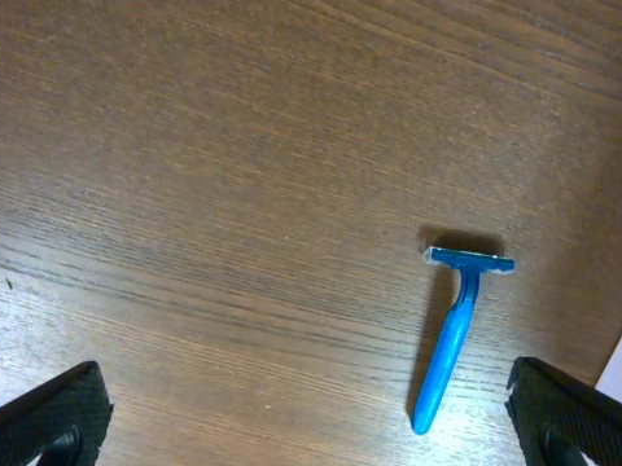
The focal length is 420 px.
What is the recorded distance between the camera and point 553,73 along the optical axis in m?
0.18

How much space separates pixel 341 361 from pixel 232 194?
0.11 m

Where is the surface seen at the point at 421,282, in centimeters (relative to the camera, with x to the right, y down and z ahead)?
(5.8, 2.6, 21.9)

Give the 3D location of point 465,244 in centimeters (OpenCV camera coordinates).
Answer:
(7.8, 0.6, 21.1)

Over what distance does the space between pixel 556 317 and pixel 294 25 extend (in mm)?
198

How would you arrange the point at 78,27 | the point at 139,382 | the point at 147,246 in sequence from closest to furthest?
the point at 78,27
the point at 147,246
the point at 139,382

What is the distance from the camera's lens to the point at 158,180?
205 mm

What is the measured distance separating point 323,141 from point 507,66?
88mm

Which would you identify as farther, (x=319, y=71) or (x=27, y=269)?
(x=27, y=269)

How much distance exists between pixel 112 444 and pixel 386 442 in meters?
0.17

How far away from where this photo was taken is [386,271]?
0.712ft

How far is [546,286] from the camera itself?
8.56 inches

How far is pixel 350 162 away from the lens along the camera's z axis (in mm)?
200

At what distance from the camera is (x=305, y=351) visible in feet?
0.77

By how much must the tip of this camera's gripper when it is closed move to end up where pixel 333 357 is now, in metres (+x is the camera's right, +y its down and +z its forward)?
(0.013, 0.036, 0.140)

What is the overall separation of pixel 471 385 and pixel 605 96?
16.3 centimetres

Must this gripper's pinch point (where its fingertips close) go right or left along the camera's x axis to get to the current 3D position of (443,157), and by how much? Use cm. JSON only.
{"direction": "right", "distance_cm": 6.3}

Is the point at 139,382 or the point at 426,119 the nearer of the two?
the point at 426,119

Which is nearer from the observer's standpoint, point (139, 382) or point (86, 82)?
point (86, 82)

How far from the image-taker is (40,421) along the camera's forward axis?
0.07 metres

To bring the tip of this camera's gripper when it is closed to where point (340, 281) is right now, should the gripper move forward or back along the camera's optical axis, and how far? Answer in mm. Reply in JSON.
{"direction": "forward", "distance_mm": 125}

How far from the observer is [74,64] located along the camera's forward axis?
0.621 feet

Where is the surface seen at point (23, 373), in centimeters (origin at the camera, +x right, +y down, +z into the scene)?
(-16.7, 8.2, 24.4)

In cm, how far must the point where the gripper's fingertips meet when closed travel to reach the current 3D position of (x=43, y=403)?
5.2

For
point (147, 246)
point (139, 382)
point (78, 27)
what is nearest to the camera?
point (78, 27)

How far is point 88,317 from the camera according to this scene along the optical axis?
0.757 feet

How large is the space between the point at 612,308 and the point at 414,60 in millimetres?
168
